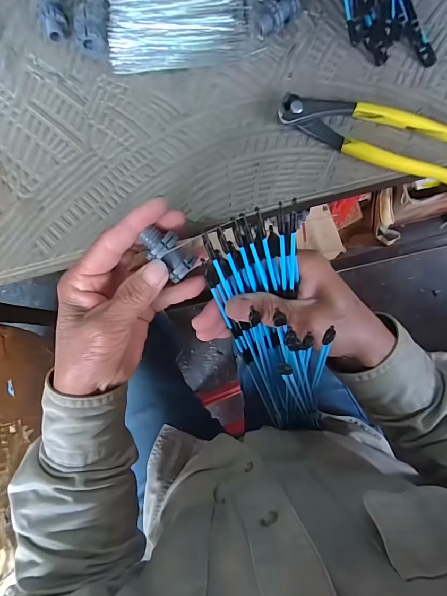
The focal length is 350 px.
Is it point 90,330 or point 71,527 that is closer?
point 90,330

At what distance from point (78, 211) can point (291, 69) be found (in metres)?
0.232

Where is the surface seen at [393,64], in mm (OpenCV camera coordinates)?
(151, -207, 331)

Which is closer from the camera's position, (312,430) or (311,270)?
(311,270)

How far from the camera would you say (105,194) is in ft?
1.072

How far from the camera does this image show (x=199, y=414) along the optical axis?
54.1 centimetres

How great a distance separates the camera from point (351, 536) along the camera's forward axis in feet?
0.625

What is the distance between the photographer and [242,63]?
1.108 feet

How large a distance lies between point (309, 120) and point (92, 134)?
19.7 cm

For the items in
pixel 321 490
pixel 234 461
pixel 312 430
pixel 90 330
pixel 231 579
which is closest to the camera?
pixel 231 579

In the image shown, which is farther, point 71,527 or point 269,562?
point 71,527

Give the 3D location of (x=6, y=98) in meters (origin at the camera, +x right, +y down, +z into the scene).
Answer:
(-0.205, -0.187, 0.345)

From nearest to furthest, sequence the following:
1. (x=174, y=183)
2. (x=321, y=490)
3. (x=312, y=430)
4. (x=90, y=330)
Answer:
(x=90, y=330) → (x=321, y=490) → (x=174, y=183) → (x=312, y=430)

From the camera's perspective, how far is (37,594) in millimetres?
241

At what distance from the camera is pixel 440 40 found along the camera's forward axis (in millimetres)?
332

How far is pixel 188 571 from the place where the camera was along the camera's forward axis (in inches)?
7.64

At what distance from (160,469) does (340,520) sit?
0.299 metres

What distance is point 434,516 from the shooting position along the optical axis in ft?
0.627

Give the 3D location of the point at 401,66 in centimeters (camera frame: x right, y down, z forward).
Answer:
(15.8, -20.5, 33.0)

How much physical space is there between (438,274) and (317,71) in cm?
87.3

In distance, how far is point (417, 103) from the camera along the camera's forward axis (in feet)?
1.062

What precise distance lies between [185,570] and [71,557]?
0.346ft

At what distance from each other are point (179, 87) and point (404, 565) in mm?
389
